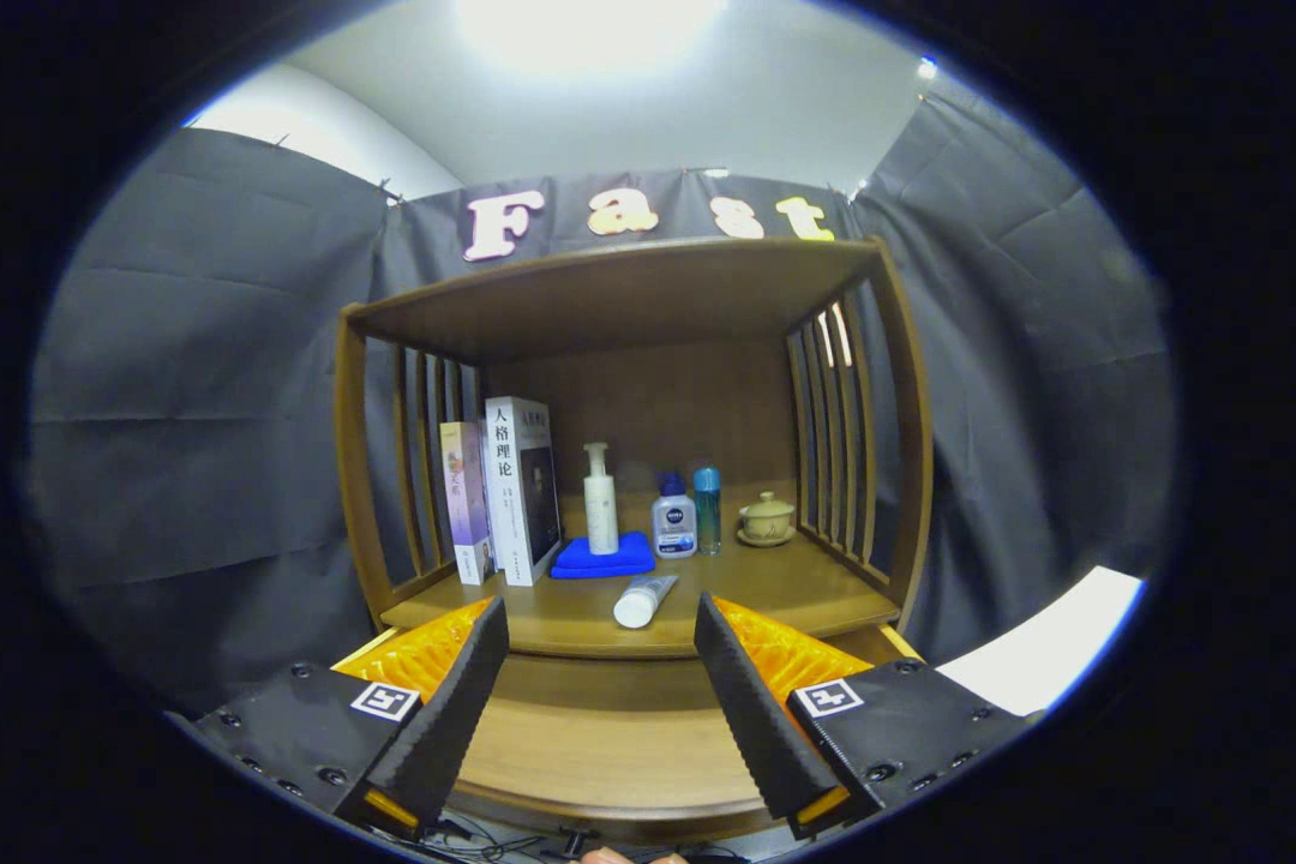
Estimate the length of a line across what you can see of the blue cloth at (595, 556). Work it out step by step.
Actual size ≈ 12.7 cm
Opposite edges: (555, 561), (651, 551)
Apparent size = √((651 − 555)² + (561 − 551)²) = 97 px
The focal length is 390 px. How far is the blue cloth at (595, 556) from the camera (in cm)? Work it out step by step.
Depth = focal length × actual size ÷ apparent size = 390 × 12.7 ÷ 97 = 51.1 cm
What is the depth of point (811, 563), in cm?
43.3
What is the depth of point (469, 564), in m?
0.461
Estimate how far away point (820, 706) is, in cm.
5.7
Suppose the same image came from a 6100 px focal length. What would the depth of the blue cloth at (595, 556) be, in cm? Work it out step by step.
Depth = focal length × actual size ÷ apparent size = 6100 × 12.7 ÷ 97 = 798.7 cm
